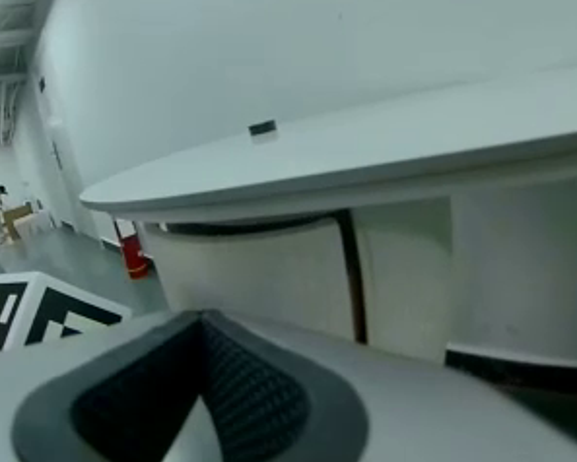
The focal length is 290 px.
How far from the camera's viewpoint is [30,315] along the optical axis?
12.8 centimetres

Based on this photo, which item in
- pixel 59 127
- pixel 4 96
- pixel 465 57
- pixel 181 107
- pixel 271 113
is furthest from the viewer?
pixel 4 96

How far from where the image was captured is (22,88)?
95.37 inches

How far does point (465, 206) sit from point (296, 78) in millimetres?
511

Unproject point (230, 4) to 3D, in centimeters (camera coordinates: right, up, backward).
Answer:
(-14.0, 67.2, -70.3)

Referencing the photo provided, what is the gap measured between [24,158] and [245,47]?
180.26 inches

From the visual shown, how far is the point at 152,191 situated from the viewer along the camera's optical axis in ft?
0.641

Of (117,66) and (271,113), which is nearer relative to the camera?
(271,113)

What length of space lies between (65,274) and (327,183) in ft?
8.263

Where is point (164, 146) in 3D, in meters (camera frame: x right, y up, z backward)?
(-0.546, 0.368, -1.184)

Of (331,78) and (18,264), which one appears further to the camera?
(18,264)

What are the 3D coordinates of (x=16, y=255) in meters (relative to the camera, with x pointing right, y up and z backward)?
(-2.950, -0.444, -2.429)

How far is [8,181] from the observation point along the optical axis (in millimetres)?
3236

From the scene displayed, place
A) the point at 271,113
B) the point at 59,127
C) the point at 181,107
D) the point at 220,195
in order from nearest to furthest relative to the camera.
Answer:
the point at 220,195 → the point at 271,113 → the point at 181,107 → the point at 59,127

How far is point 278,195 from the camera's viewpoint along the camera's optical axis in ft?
0.499

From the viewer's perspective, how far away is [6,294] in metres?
0.134

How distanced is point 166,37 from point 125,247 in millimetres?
1245

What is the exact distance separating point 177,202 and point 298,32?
0.699m

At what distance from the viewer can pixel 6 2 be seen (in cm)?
126.4

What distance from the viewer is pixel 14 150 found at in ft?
10.585

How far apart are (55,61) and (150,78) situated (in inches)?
59.51

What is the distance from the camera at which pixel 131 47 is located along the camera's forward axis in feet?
3.372
